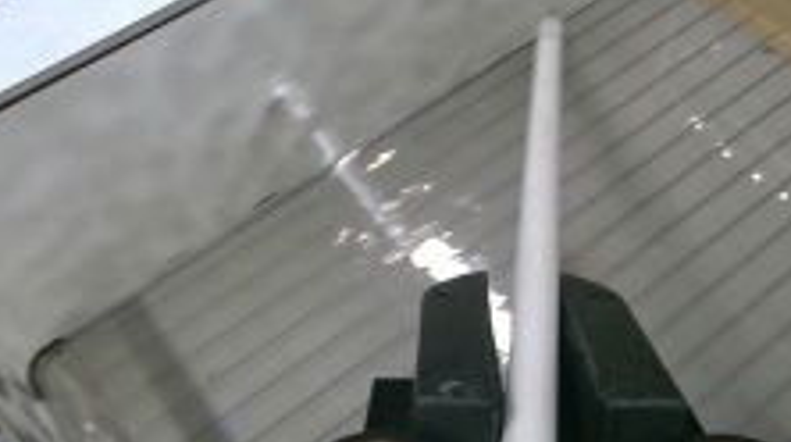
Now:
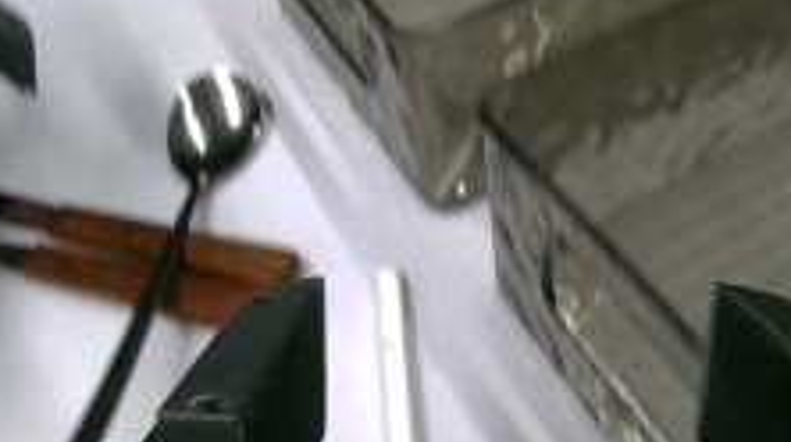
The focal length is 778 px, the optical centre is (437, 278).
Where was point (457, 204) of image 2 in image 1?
out of view
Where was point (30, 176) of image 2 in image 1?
out of view
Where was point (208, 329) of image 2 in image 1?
out of view
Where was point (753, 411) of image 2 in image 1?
on the gripper
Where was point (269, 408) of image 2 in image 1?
on the gripper
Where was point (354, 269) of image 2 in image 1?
out of view
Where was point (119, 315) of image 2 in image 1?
out of view
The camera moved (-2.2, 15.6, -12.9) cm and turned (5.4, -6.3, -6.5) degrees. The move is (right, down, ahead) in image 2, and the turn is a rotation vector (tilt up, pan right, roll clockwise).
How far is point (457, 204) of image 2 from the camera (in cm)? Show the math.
Same point in image 1: out of view, so can't triangulate
Depth by eye ≈ 26.9 cm
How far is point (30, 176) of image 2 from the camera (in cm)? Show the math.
Same point in image 1: out of view, so can't triangulate
Depth by eye ≈ 30.3 cm
